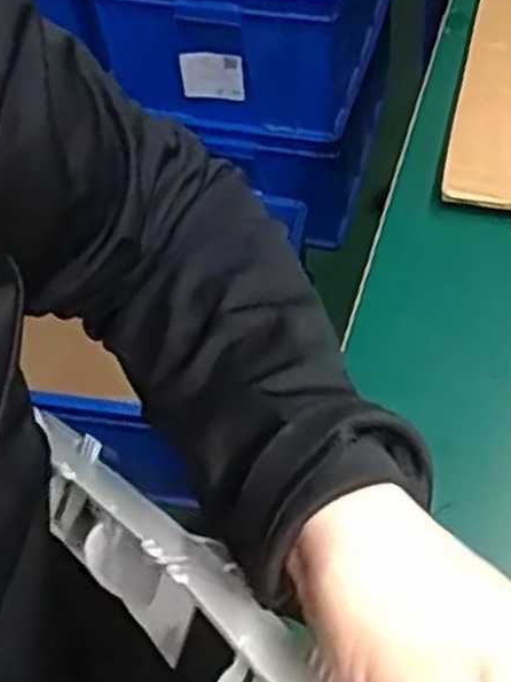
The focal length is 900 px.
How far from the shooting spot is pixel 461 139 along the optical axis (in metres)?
0.65

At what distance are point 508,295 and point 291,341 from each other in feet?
1.07

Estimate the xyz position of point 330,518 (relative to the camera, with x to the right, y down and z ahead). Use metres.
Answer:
(0.022, 0.051, 0.271)

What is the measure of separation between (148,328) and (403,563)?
158mm

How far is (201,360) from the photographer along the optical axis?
0.35m

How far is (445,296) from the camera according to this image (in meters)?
0.61

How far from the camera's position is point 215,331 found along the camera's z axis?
343mm

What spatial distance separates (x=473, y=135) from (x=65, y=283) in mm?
408

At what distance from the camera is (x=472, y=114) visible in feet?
2.21

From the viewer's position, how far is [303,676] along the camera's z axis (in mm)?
272

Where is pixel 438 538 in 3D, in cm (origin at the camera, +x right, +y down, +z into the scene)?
(5.3, 5.6, 26.8)

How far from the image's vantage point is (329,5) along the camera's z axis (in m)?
1.27

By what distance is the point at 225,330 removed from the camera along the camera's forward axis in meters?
0.34

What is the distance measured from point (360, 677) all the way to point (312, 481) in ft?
0.19

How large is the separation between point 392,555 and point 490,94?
516 millimetres

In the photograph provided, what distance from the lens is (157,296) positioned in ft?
1.21

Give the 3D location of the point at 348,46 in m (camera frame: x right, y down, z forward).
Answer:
(0.164, -0.516, 1.522)
